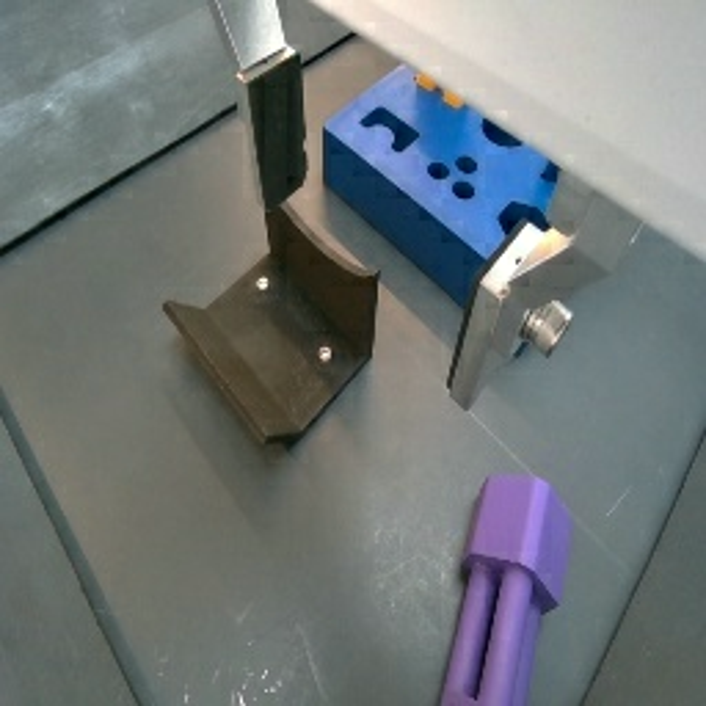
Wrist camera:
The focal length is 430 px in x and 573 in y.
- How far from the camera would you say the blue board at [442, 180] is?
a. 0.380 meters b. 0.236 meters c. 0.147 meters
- a. 0.380 meters
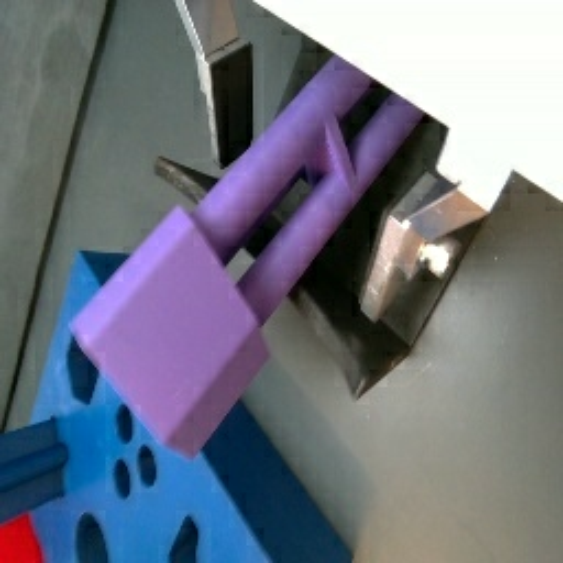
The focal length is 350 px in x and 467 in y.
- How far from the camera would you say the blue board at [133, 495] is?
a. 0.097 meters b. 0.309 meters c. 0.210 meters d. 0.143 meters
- c. 0.210 meters
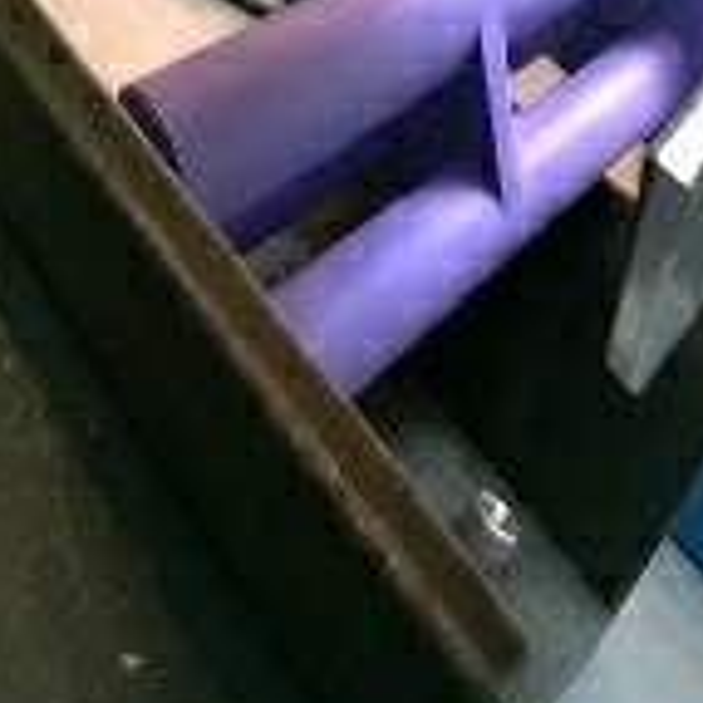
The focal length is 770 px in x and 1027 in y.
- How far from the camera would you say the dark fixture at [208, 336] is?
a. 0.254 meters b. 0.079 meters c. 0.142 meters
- b. 0.079 meters
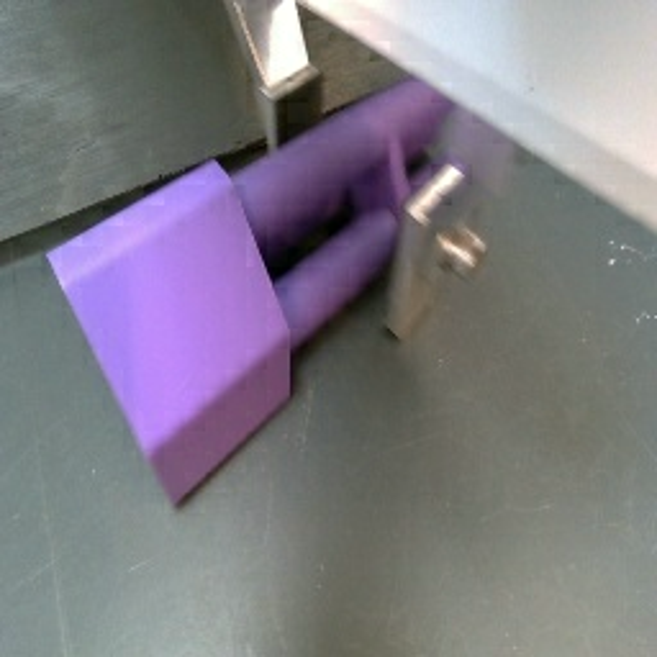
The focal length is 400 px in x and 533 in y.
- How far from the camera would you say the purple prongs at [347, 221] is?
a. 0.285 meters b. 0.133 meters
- b. 0.133 meters
